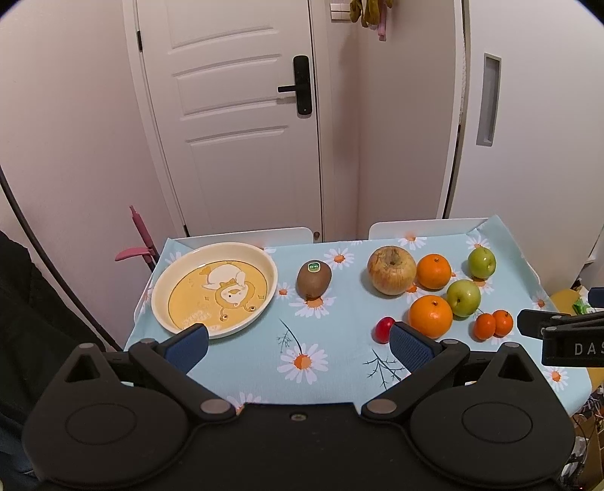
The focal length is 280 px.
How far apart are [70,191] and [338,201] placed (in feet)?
3.986

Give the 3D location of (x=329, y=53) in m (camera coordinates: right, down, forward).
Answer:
(0.128, -0.880, 0.954)

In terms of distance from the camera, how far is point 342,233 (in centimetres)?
156.5

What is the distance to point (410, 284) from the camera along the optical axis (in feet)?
1.280

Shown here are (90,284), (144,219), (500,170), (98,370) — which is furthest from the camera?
(144,219)

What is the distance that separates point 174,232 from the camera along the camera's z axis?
1.479 metres

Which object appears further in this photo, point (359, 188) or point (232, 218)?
point (232, 218)

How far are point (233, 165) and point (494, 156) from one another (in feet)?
3.685

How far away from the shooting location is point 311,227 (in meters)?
1.534

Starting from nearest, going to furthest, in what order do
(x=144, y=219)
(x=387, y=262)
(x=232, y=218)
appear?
(x=387, y=262), (x=144, y=219), (x=232, y=218)

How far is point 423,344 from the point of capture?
0.345ft

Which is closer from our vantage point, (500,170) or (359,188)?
(500,170)

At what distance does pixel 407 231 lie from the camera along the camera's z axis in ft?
1.654

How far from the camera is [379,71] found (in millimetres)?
757

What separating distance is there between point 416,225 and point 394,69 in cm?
49.8

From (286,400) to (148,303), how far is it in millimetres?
252

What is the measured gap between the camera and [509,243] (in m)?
0.420

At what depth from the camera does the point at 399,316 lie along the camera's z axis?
1.245ft

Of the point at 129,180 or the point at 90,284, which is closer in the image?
the point at 90,284

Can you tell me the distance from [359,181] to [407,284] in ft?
3.468

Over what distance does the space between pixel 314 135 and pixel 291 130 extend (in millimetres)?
108

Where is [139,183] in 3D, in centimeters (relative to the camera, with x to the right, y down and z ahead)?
(-73.0, -35.2, 110.3)

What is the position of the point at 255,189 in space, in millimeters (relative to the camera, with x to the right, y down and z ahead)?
(-220, -356, 1371)
